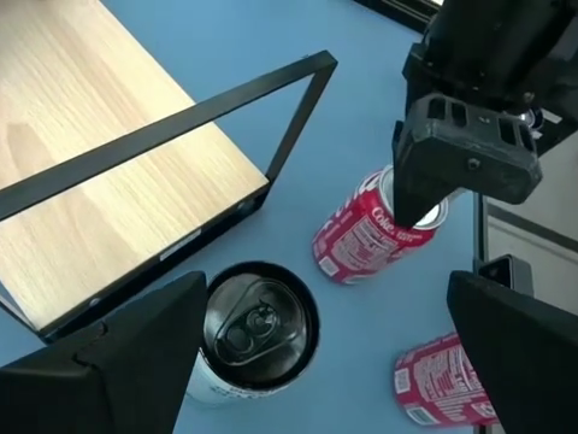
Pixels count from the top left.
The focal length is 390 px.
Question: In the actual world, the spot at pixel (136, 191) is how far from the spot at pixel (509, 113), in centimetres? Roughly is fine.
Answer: About 25 centimetres, straight-line.

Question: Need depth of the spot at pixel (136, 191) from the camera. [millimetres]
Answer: The depth is 297 millimetres.

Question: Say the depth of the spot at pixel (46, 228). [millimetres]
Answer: About 263 millimetres.

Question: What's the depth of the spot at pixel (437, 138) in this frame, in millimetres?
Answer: Depth: 156 millimetres.

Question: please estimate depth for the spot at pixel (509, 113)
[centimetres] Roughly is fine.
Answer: I'd say 20 centimetres.

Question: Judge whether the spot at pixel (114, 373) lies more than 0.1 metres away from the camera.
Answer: no

